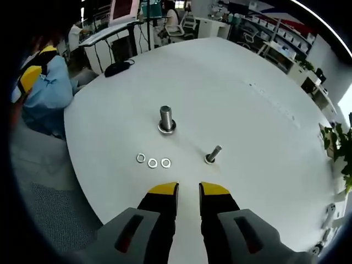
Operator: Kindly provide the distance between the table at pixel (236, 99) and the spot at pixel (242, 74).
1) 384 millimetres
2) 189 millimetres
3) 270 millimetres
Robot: 2
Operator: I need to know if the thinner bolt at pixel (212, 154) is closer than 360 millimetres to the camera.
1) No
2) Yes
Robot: 2
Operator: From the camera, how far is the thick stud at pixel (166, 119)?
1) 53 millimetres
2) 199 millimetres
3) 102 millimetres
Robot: 2
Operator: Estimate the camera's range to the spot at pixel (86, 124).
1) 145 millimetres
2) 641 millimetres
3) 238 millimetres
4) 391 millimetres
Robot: 3
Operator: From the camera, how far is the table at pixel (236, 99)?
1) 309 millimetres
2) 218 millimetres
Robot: 1
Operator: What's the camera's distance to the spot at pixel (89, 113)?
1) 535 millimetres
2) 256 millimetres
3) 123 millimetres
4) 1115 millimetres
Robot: 2
